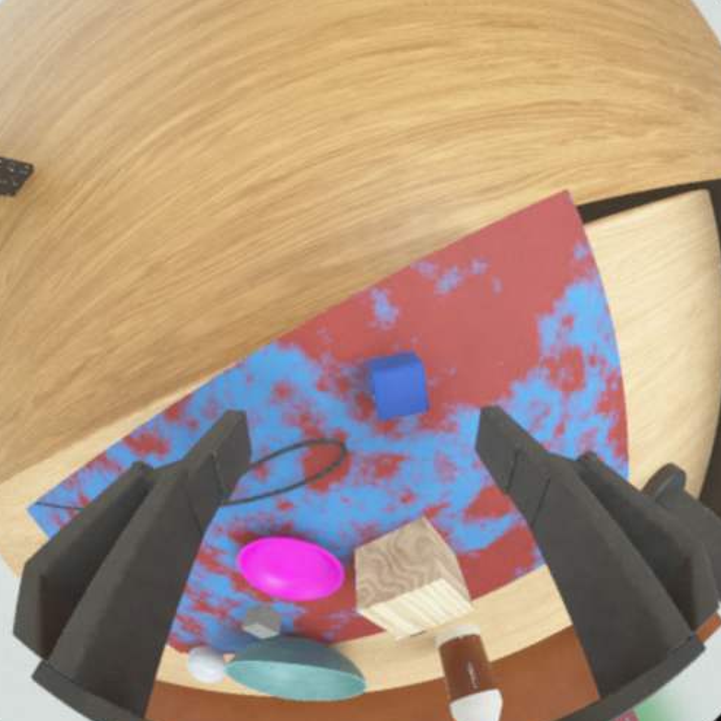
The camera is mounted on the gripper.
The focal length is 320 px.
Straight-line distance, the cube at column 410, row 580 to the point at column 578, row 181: 127.3 cm.
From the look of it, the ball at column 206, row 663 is 24.1 cm from the camera.
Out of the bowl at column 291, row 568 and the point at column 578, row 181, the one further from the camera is the point at column 578, row 181.
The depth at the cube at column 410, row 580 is 16.8 cm.
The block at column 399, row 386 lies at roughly 15.8 cm from the camera.
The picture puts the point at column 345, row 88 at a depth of 74.2 cm.
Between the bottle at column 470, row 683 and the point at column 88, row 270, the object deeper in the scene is the point at column 88, row 270.
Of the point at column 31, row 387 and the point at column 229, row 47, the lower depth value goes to the point at column 229, row 47.
